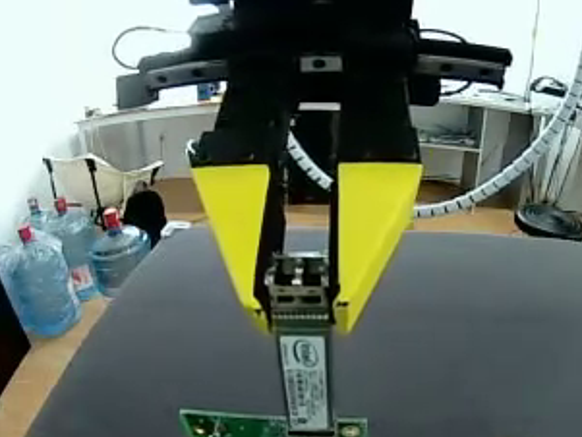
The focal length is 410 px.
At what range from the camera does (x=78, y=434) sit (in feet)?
0.916

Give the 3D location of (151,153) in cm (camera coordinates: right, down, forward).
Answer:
(-112.2, -55.1, 313.3)

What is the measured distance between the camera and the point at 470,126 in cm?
249.8

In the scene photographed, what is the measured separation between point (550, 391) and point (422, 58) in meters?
0.310

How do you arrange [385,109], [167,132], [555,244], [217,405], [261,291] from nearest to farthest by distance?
[261,291]
[385,109]
[217,405]
[555,244]
[167,132]

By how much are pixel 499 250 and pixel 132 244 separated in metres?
1.308

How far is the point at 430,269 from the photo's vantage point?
0.475 metres

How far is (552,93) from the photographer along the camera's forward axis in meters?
1.905

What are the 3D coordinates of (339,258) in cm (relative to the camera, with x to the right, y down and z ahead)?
(1.1, 0.9, 8.8)

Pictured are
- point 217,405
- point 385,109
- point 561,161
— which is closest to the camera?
point 385,109

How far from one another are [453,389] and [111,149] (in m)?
3.008

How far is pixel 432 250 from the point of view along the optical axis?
0.515 meters

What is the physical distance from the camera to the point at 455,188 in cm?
275.3

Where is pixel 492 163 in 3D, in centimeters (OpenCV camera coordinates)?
(136.1, -43.1, 256.5)

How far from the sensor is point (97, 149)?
2665 millimetres

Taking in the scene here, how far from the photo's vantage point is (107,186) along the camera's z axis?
6.108ft

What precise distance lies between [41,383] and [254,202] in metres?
1.663

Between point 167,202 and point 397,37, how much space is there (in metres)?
2.861

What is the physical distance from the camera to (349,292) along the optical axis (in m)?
0.084

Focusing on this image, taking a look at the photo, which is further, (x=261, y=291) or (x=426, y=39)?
(x=426, y=39)

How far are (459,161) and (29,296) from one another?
8.881 feet

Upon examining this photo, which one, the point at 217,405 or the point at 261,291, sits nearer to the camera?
the point at 261,291

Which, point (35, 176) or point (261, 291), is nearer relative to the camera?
point (261, 291)
